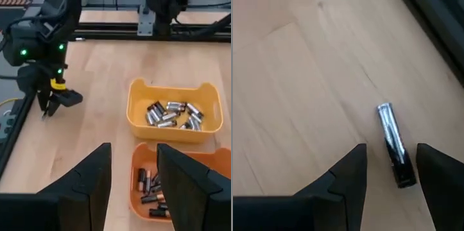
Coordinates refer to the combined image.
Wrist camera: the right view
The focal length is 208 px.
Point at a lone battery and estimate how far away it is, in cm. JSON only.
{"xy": [394, 144], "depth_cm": 10.6}
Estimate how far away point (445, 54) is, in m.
0.12
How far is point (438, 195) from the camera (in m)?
0.08
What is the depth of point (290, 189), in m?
0.11
